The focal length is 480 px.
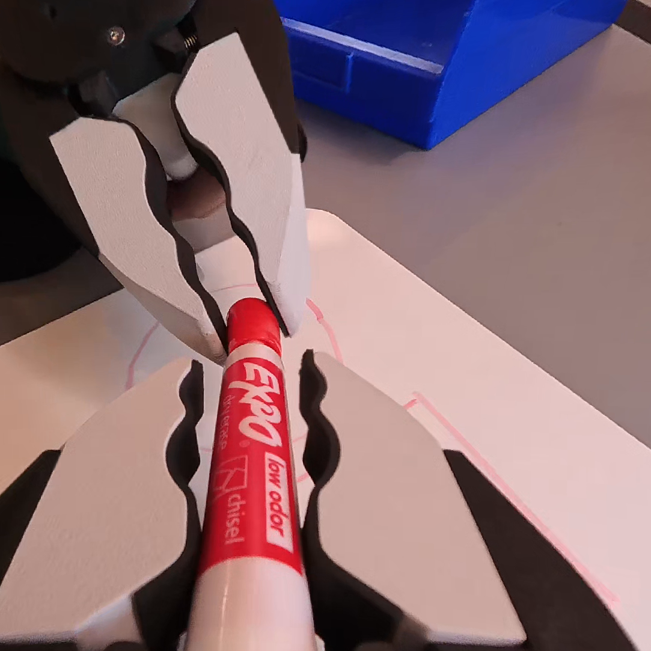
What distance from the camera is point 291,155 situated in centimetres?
15.5

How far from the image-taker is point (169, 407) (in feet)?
0.327

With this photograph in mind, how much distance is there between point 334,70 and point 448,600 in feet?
1.113

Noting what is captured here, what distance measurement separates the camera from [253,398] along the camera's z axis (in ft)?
0.338

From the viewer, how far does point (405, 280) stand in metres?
0.260

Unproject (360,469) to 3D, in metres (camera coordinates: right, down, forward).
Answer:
(0.006, 0.027, 0.088)

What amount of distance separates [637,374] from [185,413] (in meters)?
0.203

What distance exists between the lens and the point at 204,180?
206 mm

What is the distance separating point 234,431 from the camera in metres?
0.093

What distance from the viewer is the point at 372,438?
0.097m

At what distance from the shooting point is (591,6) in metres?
0.422

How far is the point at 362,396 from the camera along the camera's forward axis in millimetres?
110

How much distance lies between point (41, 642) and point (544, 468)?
0.595ft

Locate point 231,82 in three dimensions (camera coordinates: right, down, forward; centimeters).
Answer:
(-3.1, -7.2, 15.8)

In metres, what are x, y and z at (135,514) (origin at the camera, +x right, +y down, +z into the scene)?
(-0.031, 0.031, 0.071)
